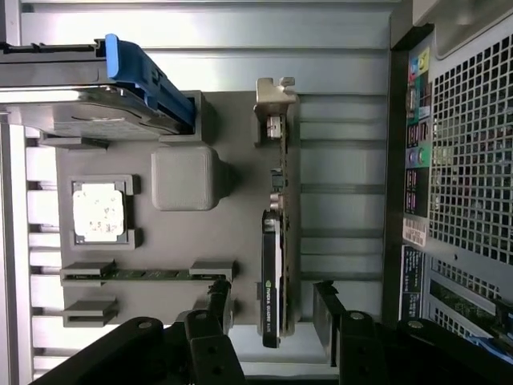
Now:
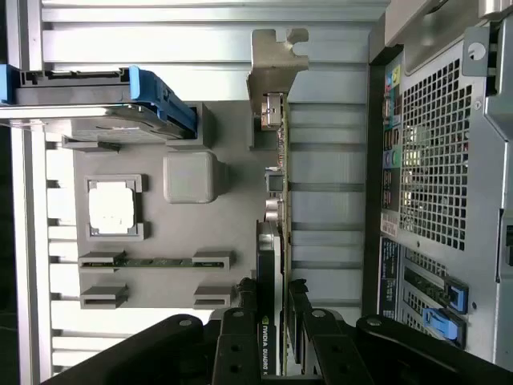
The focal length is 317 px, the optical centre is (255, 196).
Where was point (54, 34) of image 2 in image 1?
[35, 17]
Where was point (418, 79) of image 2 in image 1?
[453, 63]
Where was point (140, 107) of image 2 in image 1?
[122, 91]
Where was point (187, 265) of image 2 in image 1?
[183, 278]
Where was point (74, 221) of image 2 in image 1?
[58, 227]
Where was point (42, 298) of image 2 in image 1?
[22, 314]
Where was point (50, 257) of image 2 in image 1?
[31, 267]
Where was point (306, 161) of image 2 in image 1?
[318, 160]
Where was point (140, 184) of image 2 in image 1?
[131, 185]
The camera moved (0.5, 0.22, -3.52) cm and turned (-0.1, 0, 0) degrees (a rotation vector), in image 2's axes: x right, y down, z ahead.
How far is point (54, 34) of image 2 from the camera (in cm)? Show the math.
Match in image 1: (35, 17)
Lens distortion: small
Corrected for the turn = (35, 17) rotated by (0.1, 0, 0) degrees = (35, 16)
Disparity in x = 35 - 54 = -19 px
Pixels from centre = 35 - 255 = -220 px
Depth = (focal length · move right - pixels from centre · move ahead) / disparity = (317 · 0.5 - (-220) · (-3.52)) / (-19) = (158.5 - 774.4) / (-19) = -615.9 / (-19) = 32.4 cm
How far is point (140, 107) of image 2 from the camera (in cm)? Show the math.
Match in image 1: (122, 91)
Lens distortion: small
Corrected for the turn = (122, 91) rotated by (0.1, 0, 0) degrees = (122, 90)
Disparity in x = 122 - 140 = -18 px
Pixels from centre = 122 - 255 = -133 px
Depth = (focal length · move right - pixels from centre · move ahead) / disparity = (317 · 0.5 - (-133) · (-3.52)) / (-18) = (158.5 - 468.16) / (-18) = -309.66 / (-18) = 17.2 cm
